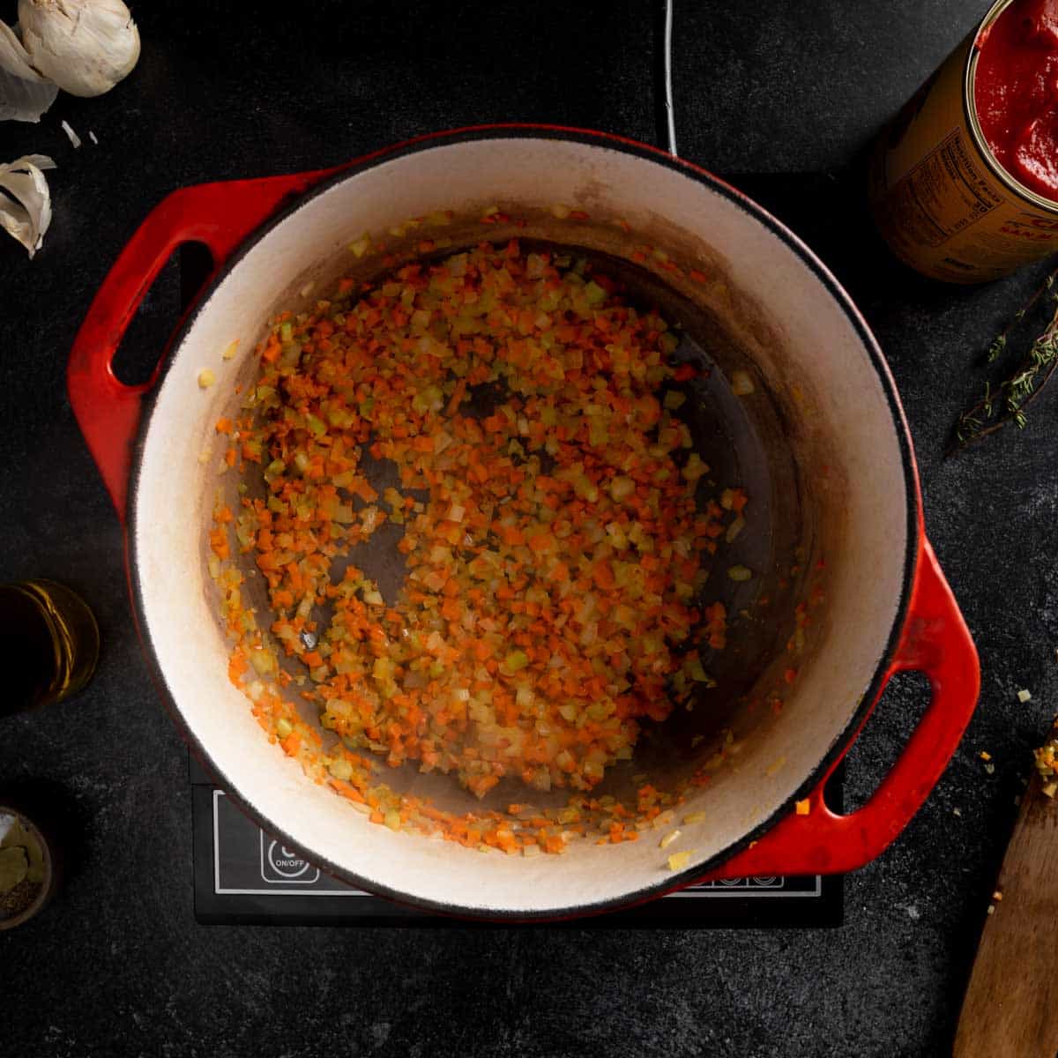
Operator: Depth of the pot rim seen at x=824, y=282 from the viewer? Tell me briefly.
Robot: 499 mm from the camera.
Operator: depth of the spot at pixel x=920, y=218
Tell me briefly.
Robot: It's 558 mm away.
Operator: The spot at pixel x=473, y=65 farther than the spot at pixel x=993, y=44 by? Tell me briefly.
Robot: The spot at pixel x=473, y=65 sits 98 mm further back.
Operator: Can you tell how far the red pot handle seen at x=127, y=293 is from the camera? Tell me briefly.
Robot: I'd say 492 mm.
Operator: I need to know if the spot at pixel x=650, y=428 is closer than 480 mm to the camera. Reply YES or NO.
Robot: NO
